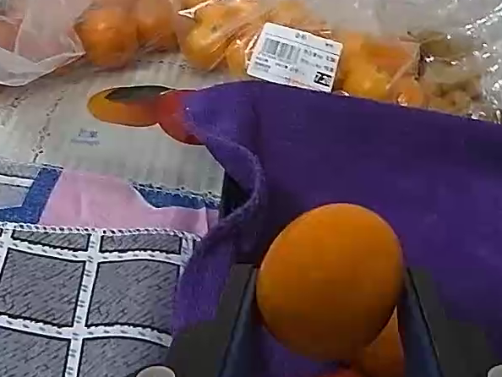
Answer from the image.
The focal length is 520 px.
The estimated width of the large orange at 330,280 is 3.0 centimeters.
